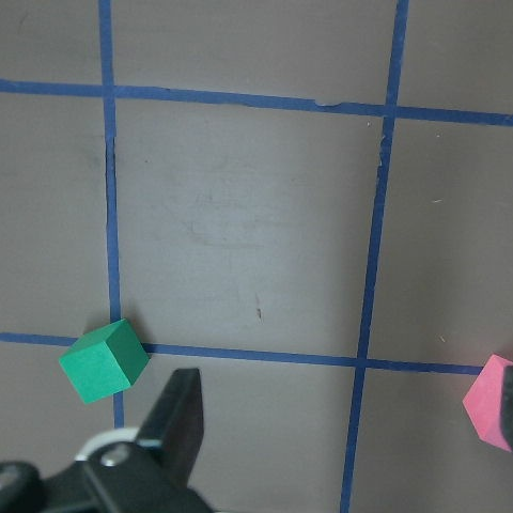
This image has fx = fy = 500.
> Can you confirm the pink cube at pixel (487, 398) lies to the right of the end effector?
Yes
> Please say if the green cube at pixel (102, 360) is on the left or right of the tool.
Left
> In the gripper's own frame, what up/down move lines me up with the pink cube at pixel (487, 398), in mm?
Down 150 millimeters
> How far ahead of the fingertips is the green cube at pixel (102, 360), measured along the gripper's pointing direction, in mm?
Around 254 millimeters
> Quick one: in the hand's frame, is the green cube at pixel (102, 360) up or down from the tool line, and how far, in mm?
Down 109 millimeters
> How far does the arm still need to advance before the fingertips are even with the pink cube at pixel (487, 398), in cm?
Around 27.3 centimeters
